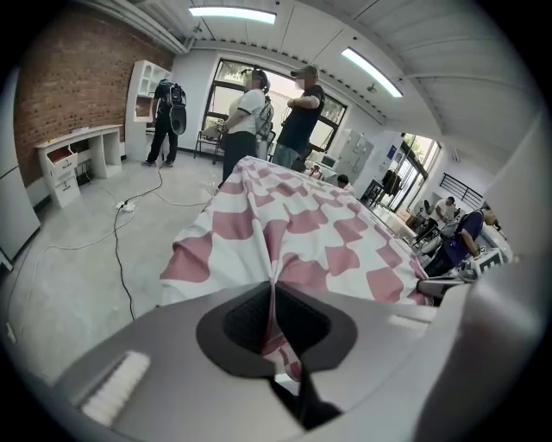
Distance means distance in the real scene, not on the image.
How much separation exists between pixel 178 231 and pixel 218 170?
1.844 m

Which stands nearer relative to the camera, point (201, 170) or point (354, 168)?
point (201, 170)

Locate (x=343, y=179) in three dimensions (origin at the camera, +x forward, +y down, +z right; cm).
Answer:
(224.1, -73.3, 134.3)

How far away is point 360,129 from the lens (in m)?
2.944

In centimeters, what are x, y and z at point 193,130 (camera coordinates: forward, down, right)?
(267.3, -227.1, -205.2)

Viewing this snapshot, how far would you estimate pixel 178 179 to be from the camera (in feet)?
5.825

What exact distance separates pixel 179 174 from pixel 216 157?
52.34 inches

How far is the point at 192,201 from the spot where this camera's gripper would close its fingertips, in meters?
1.719

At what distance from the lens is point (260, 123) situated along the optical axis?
1170 millimetres

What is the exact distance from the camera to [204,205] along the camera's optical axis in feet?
4.879

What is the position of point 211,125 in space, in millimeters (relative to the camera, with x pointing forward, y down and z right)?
(2917, -2545, -1676)

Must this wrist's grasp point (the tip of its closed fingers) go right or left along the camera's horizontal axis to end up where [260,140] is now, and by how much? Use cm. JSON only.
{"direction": "left", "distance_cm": 15.5}

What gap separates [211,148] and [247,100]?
260.7 cm

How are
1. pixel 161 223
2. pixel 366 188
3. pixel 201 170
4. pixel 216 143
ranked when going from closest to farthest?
1. pixel 161 223
2. pixel 201 170
3. pixel 216 143
4. pixel 366 188

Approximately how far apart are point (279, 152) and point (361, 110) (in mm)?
3727

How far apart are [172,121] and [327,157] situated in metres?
2.946

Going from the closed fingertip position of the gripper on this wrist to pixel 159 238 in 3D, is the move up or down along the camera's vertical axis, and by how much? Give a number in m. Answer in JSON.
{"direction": "down", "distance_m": 0.125}

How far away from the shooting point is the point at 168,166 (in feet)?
6.506

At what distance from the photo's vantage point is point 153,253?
80.7 centimetres

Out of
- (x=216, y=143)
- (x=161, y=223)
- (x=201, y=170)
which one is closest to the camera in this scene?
(x=161, y=223)

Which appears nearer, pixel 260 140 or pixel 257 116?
pixel 257 116

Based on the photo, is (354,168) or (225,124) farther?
(354,168)

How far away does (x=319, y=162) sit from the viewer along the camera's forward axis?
266.2 centimetres

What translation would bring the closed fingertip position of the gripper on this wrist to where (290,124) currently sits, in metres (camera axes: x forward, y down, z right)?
(0.964, -0.946, 0.155)

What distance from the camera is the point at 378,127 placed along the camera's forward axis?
284.2 centimetres

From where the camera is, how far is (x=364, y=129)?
2.932 meters

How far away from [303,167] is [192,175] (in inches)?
74.57
